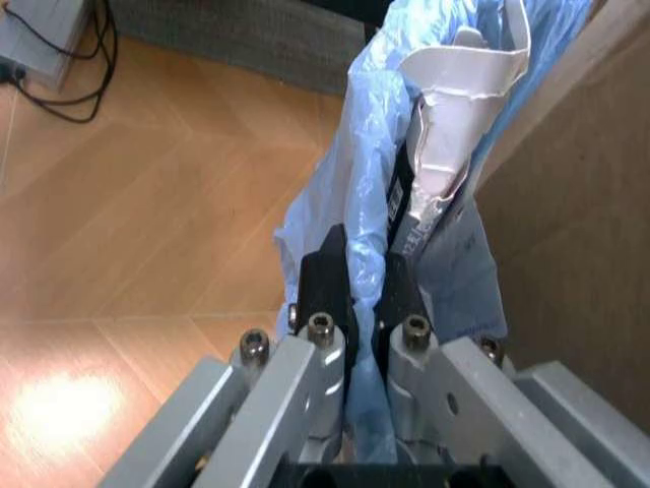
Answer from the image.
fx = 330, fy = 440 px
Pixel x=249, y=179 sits 1.01 meters from the camera.
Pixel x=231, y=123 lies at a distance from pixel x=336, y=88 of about 0.40 meters.
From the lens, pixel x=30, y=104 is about 0.83 meters away.
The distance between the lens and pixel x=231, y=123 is 1.04 meters.
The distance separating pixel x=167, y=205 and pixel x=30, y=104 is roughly 0.37 meters.
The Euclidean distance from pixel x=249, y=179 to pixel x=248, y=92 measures 0.24 meters.
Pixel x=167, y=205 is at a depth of 0.89 meters.
